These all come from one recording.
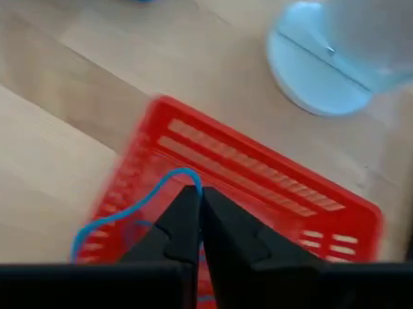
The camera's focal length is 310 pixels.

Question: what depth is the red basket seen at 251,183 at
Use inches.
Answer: 8.3 in or so.

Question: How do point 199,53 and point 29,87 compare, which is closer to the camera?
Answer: Pretty sure it's point 29,87.

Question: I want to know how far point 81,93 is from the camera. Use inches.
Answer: Close to 7.9 in.

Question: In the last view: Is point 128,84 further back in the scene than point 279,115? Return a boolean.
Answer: false

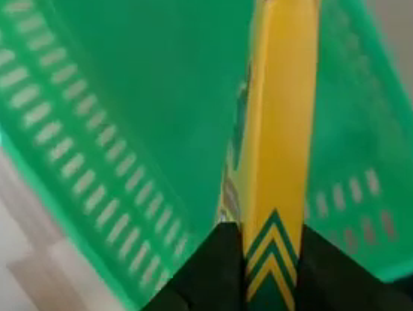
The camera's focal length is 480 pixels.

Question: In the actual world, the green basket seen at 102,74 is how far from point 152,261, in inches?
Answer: About 3.0 in.

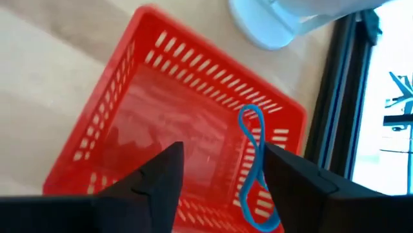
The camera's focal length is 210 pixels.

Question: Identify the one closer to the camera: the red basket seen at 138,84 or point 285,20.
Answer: The red basket seen at 138,84 sits closer.

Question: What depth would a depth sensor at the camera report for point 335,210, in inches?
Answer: Its depth is about 2.2 in.

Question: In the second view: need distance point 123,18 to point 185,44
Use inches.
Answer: Around 1.0 in.

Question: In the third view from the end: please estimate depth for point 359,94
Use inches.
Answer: Approximately 10.6 in.

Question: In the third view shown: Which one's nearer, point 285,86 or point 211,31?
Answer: The closer one is point 211,31.

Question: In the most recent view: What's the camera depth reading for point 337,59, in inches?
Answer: Roughly 11.3 in.

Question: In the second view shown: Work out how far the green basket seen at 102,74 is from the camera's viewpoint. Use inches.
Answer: I'd estimate 7.6 in.

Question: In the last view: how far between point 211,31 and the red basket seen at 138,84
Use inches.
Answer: Roughly 3.7 in in a straight line.

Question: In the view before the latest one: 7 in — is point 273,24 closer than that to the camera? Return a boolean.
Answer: true

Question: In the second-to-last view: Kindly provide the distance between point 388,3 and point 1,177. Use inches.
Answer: About 7.1 in apart.

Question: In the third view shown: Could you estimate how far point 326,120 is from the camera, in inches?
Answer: I'd say 10.2 in.

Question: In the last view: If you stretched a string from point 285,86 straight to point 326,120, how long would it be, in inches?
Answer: The distance is about 2.7 in.

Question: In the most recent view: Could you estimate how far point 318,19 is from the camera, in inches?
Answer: Estimated at 9.0 in.

